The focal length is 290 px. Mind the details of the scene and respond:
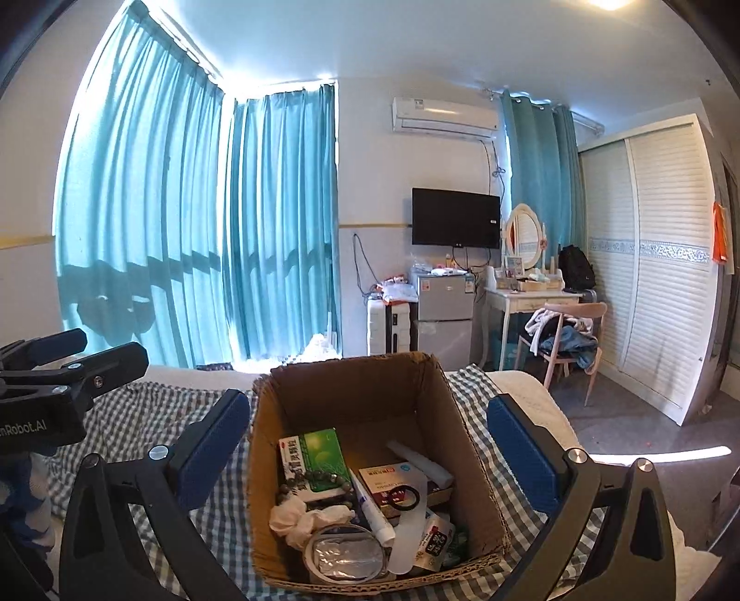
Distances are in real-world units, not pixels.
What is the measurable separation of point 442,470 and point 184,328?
168.8 centimetres

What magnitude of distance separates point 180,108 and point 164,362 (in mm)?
1538

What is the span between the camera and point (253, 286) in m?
2.255

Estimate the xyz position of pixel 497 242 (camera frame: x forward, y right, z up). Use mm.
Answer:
(2116, 1037, 550)

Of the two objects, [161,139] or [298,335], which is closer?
[161,139]

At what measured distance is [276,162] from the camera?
2039 mm

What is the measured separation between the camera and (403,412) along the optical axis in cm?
43.9

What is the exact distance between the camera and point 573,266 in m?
2.012

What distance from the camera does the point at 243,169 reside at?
2.019m

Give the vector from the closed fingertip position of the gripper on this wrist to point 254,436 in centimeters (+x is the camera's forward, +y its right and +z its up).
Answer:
(14.2, -12.6, -10.1)

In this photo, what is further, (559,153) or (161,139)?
(559,153)

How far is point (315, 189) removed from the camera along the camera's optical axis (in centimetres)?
210.3

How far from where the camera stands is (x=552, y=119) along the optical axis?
184.3 centimetres

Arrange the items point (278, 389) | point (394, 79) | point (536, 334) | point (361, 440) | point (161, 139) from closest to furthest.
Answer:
point (278, 389), point (361, 440), point (161, 139), point (536, 334), point (394, 79)

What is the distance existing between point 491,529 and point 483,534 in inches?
0.93

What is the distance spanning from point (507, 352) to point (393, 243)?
1188mm

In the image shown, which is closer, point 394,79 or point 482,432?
point 482,432

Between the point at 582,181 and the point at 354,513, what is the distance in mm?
3054

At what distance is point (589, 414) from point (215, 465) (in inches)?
83.66

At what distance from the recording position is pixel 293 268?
7.349ft

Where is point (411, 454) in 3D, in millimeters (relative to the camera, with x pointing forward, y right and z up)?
(365, 60, -203)

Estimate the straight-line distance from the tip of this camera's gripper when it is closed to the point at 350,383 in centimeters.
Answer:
25.9

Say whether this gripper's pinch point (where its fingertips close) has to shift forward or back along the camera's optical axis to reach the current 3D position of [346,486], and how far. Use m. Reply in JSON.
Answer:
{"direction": "forward", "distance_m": 0.153}

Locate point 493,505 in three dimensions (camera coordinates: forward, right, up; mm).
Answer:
(202, 115, -181)

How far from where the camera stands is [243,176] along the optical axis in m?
2.034

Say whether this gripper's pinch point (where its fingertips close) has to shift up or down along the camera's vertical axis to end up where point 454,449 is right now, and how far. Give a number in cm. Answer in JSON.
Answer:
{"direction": "down", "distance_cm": 12.7}

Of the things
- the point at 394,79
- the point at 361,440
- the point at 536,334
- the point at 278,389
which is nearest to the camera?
the point at 278,389
